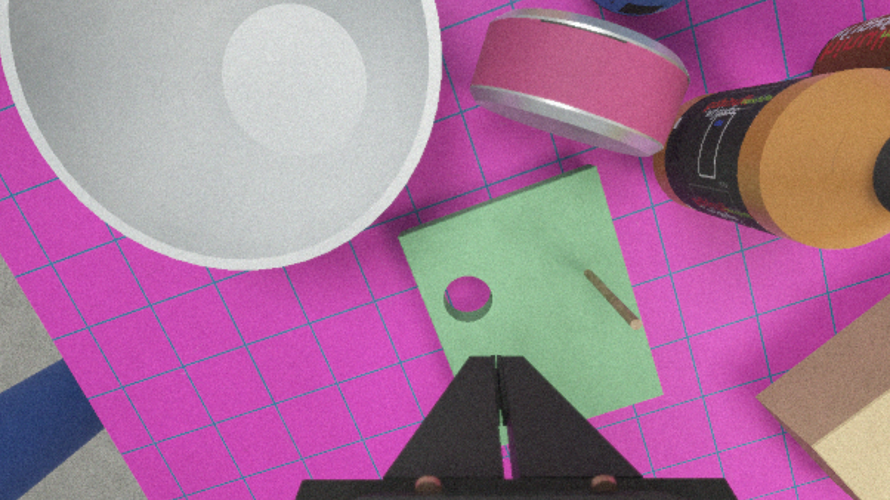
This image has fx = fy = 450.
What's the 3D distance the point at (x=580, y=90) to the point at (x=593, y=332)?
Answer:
Approx. 14.2cm
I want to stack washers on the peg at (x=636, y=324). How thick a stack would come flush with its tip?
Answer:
Approx. 6.7cm
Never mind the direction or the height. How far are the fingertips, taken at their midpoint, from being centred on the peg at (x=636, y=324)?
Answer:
Approx. 5.7cm
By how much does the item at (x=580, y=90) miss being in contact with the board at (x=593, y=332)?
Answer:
Approx. 0.9cm
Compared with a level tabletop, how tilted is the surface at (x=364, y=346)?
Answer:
Approx. 0°
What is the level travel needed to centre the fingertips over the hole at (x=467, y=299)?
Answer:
Approx. 1.8cm
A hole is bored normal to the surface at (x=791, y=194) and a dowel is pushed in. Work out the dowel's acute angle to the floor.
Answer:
Approx. 35°
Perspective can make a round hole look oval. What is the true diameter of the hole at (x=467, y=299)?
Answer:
Approx. 2.7cm
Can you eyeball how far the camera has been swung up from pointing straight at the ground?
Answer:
Approx. 14°
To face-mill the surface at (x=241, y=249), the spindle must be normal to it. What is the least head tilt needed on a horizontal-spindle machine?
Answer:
Approx. 12°
